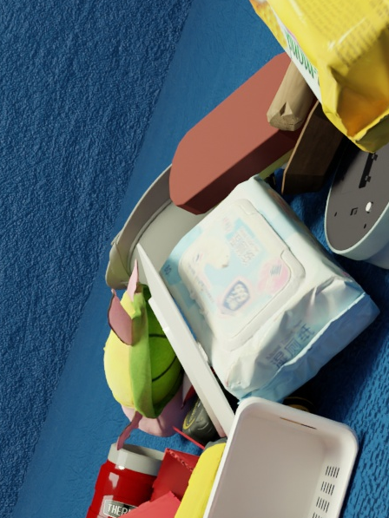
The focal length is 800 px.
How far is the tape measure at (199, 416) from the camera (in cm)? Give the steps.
Endpoints: (221, 384), (191, 439)
True span ≈ 6.1 cm
Apparent span = √((221 − 191)² + (439 − 384)²) = 63 px
Depth = focal length × true span / apparent span = 800 × 6.1 / 63 = 77.5 cm
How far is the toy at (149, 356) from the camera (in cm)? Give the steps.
Endpoints: (134, 264), (161, 436)
True span ≈ 18.2 cm
Apparent span = √((161 − 134)² + (436 − 264)²) = 174 px
Depth = focal length × true span / apparent span = 800 × 18.2 / 174 = 83.7 cm
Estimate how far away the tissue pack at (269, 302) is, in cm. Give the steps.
Endpoints: (192, 227), (319, 370)
True span ≈ 14.1 cm
Apparent span = √((319 − 192)² + (370 − 227)²) = 191 px
Depth = focal length × true span / apparent span = 800 × 14.1 / 191 = 59.1 cm
